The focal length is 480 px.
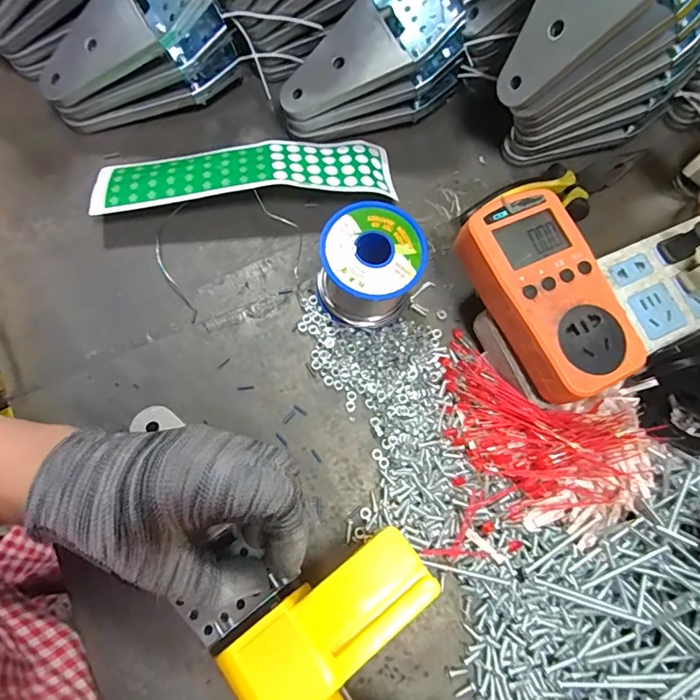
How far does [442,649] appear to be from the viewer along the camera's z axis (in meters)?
0.29

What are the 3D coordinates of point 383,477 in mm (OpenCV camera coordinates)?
(22, 83, 310)

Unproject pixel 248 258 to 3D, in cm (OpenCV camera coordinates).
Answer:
(-7.6, -6.8, 35.3)

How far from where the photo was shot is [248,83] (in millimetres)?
407

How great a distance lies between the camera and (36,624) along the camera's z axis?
28.3cm

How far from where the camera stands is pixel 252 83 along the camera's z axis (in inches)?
16.14

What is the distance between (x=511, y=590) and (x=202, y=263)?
303 mm

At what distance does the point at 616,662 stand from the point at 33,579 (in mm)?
405

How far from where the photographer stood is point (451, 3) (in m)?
0.32

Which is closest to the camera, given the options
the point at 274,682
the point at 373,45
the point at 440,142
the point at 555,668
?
the point at 274,682

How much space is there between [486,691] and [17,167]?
18.98 inches

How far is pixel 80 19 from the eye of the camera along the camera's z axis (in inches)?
13.60

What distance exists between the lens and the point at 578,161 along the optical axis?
410 mm

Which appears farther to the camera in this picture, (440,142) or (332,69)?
(440,142)

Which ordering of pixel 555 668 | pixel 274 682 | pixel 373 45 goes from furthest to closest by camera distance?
pixel 373 45, pixel 555 668, pixel 274 682

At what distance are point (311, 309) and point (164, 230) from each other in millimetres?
127

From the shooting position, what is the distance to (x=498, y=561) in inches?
11.74

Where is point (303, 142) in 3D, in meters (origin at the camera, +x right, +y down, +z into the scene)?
(-0.037, -0.165, 0.378)

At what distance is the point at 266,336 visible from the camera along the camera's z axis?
334mm

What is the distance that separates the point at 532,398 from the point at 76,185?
36.3 cm

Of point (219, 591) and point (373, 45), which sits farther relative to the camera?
point (373, 45)

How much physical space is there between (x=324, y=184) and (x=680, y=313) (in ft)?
0.88
